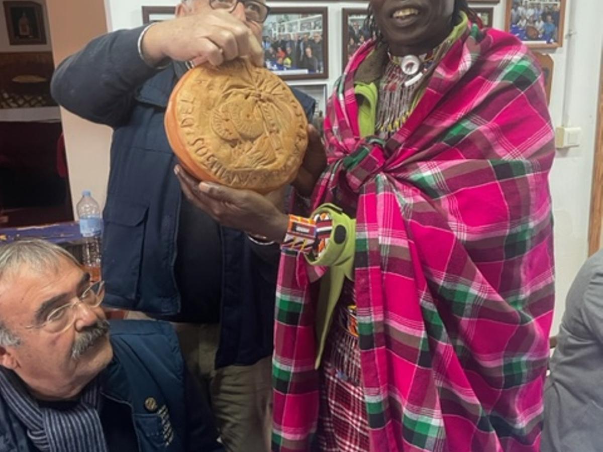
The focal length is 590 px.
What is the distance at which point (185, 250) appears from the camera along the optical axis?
1.13 m

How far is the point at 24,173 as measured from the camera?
13.7ft

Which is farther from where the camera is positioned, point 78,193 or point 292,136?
point 78,193

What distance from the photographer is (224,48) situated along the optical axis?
32.0 inches

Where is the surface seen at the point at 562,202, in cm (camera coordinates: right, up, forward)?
(98, 9, 222)

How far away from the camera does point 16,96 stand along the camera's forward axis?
4.17 metres

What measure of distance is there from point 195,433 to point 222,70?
2.36 ft

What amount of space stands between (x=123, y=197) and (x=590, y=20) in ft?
5.78

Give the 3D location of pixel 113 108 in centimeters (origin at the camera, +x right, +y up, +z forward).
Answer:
(-34, 21, 107)

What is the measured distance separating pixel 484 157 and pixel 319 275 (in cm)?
31

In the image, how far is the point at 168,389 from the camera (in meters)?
1.12

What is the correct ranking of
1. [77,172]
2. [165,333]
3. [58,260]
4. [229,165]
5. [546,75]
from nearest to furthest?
[229,165]
[58,260]
[165,333]
[546,75]
[77,172]

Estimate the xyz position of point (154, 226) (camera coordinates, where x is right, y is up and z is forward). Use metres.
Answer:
(-0.27, 0.00, 1.10)

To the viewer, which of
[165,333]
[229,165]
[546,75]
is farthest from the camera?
[546,75]

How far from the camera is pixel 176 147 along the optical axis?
31.6 inches

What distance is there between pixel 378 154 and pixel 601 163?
63.5 inches

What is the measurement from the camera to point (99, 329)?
38.9 inches

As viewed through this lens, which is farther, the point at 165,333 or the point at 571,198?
the point at 571,198

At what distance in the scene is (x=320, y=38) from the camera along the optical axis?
1732 mm

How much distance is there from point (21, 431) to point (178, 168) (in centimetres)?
50

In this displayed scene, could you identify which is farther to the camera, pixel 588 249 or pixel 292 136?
pixel 588 249

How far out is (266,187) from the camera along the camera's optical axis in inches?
33.4

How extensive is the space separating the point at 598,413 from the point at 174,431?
2.85 ft
